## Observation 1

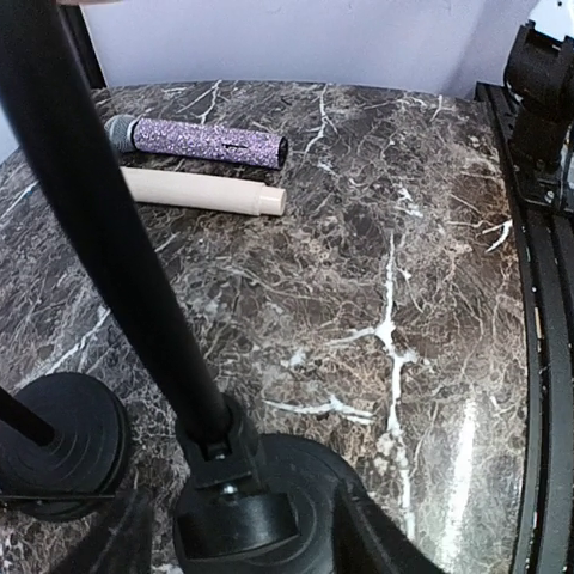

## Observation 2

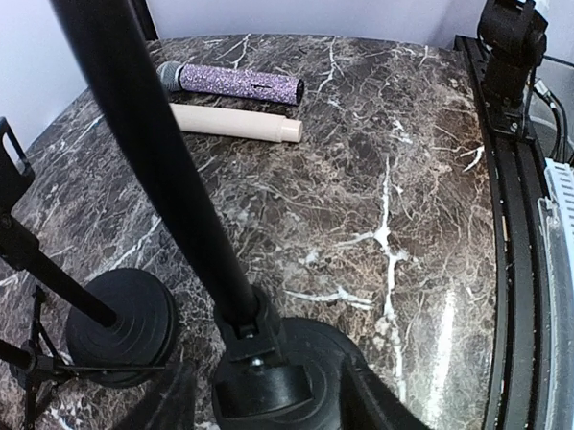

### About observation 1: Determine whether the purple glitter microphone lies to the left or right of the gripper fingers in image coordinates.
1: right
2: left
2

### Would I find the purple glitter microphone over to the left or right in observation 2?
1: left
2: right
1

